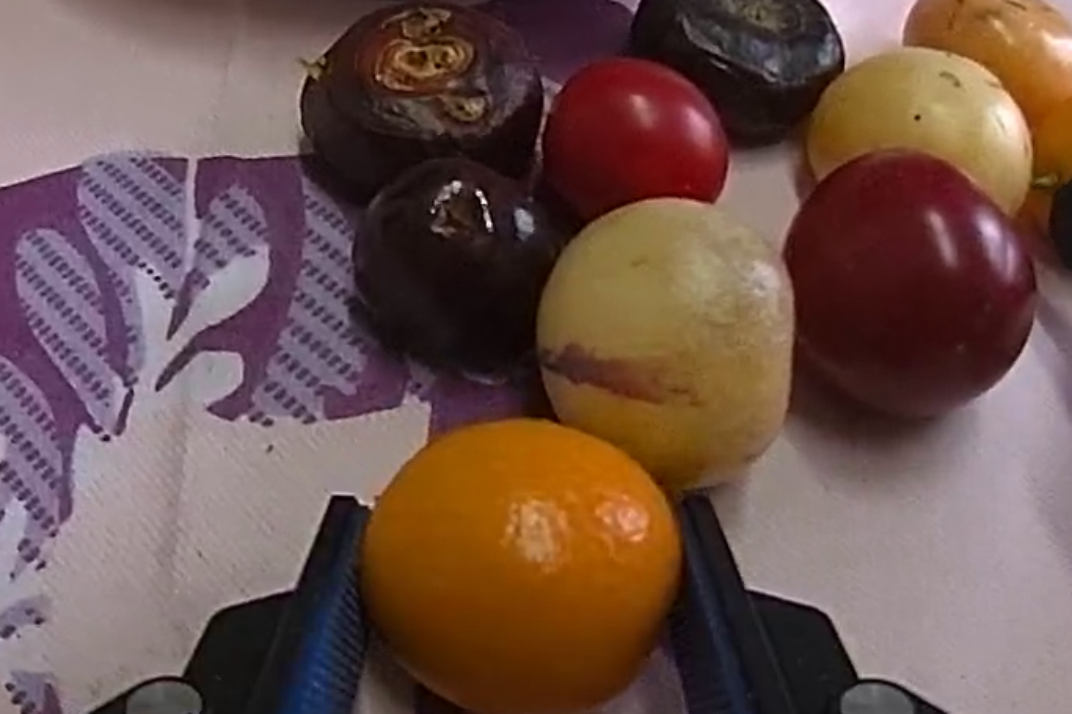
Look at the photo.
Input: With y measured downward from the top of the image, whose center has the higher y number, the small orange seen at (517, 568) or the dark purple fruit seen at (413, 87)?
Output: The small orange
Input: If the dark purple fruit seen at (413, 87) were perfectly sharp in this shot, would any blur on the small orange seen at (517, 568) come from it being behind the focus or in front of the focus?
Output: In front of the focus
